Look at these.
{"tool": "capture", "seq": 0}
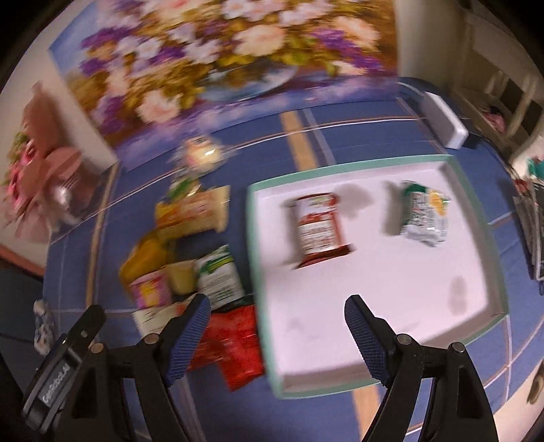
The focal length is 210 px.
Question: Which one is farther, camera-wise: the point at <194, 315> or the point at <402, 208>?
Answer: The point at <402, 208>.

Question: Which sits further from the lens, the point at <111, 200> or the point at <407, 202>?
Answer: The point at <111, 200>.

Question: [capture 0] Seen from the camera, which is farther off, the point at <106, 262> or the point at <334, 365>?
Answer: The point at <106, 262>.

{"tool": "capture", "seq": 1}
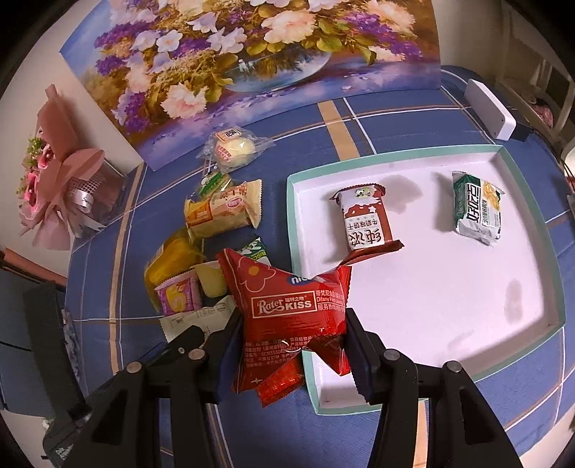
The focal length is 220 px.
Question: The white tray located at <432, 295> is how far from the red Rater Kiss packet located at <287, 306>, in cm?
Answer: 15.4 cm.

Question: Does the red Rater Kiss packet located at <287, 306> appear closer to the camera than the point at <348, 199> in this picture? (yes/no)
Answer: Yes.

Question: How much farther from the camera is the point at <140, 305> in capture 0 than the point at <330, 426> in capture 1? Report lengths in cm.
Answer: 4.4 cm.

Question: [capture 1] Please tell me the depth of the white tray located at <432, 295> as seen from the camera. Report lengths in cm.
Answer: 17.3 cm.

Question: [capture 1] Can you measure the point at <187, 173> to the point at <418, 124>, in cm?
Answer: 37.7 cm.

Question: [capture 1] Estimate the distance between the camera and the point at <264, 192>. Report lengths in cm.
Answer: 26.9 cm.

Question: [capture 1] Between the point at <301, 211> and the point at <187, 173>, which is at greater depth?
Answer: The point at <187, 173>.

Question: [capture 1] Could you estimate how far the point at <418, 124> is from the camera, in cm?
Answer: 23.6 cm.

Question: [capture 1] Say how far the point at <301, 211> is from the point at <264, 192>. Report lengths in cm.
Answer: 6.2 cm.

